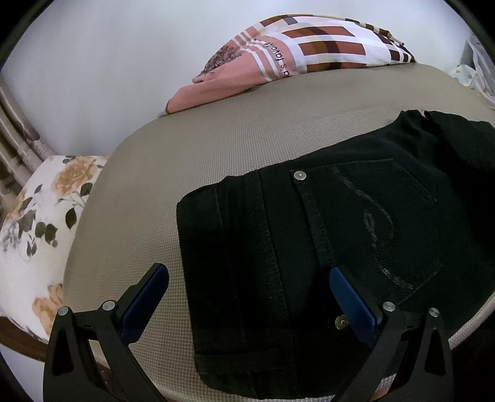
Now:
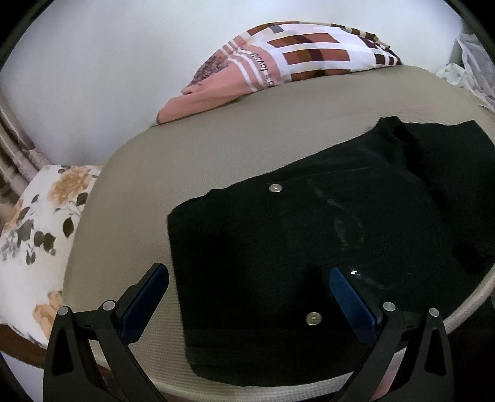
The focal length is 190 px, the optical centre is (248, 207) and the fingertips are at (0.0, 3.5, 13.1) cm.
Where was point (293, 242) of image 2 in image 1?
[319, 235]
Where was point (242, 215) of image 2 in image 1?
[261, 205]
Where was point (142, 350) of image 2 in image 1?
[143, 349]
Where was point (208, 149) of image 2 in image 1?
[221, 138]
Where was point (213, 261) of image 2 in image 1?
[228, 255]
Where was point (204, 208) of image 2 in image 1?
[219, 196]
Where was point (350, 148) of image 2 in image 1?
[374, 139]
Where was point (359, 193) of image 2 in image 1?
[386, 185]
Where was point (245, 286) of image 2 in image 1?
[264, 285]
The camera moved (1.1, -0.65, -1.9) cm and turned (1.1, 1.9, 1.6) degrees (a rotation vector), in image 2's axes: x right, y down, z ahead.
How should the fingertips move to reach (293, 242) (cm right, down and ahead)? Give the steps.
Match in image 1: (319, 235)
Lens distortion: too large to triangulate
Estimated depth ≈ 14.4 cm
Right of the camera = (x − centre x) × depth / focal length = (293 − 248) × 14.4 / 190 = 3.4 cm
Down from the camera = (y − centre y) × depth / focal length = (242 − 207) × 14.4 / 190 = 2.7 cm
From the fingertips = (right, down, depth) − fingertips = (3.4, 2.7, 14.4) − (0.0, 3.5, 13.1) = (3.4, -0.8, 1.3) cm
Between the fingers? maybe
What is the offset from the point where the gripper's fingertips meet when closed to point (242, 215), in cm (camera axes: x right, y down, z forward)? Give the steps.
Match in image 1: (261, 205)
Lens distortion: small
Without the rotation = (261, 205) rotated by (-1.1, -1.9, -1.6) degrees = (255, 208)
Parallax in x = 255 − 242 = 13 px
Pixels from centre = 255 − 248 = 7 px
Depth = (focal length × move right − pixels from centre × move ahead) / parallax = (190 × 1.1 − 7 × (-1.9)) / 13 = (209 − (-13.3)) / 13 = 222.3 / 13 = 17.1 cm
Right of the camera = (x − centre x) × depth / focal length = (242 − 248) × 17.1 / 190 = -0.5 cm
Down from the camera = (y − centre y) × depth / focal length = (215 − 207) × 17.1 / 190 = 0.7 cm
From the fingertips = (right, down, depth) − fingertips = (-0.5, 0.7, 17.1) − (0.0, 3.5, 13.1) = (-0.5, -2.8, 4.0) cm
Between the fingers? no
